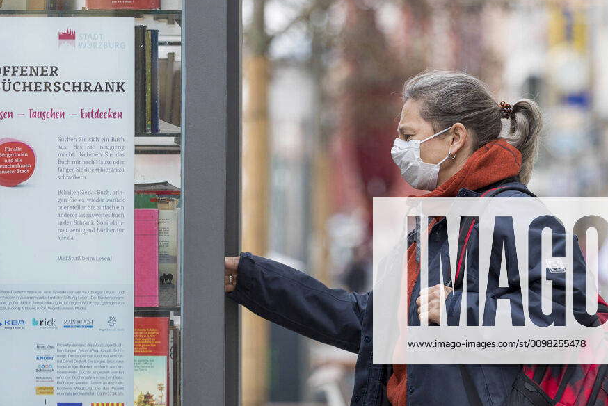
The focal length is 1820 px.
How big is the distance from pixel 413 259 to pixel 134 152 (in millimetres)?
970

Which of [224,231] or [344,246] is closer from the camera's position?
[224,231]

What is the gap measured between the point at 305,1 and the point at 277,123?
12040 millimetres

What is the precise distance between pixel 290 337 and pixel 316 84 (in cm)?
640

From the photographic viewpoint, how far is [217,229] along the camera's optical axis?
5734 millimetres

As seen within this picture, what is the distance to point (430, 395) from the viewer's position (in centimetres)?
537

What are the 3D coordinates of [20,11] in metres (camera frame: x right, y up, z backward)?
(-0.91, 0.62, -5.86)

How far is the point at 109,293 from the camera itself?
5.84 m

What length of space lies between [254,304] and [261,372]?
31.7ft

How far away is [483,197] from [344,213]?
54.4m

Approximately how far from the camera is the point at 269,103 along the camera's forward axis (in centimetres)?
1745

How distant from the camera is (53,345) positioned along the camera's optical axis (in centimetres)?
583

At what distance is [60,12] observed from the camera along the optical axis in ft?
19.3

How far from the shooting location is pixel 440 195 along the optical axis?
5754 millimetres

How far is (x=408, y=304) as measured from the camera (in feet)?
18.8

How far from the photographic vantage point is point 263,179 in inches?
650

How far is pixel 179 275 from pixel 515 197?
1.12 m

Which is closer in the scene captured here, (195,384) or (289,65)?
(195,384)

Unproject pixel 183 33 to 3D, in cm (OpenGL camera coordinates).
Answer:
(-38, 54, -575)

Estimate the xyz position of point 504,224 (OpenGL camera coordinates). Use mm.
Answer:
(591, -65, -5367)

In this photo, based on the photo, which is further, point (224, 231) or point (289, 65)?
point (289, 65)

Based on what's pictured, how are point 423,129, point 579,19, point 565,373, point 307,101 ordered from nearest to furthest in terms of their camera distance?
point 565,373 < point 423,129 < point 307,101 < point 579,19

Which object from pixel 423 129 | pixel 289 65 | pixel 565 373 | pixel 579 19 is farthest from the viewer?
pixel 579 19
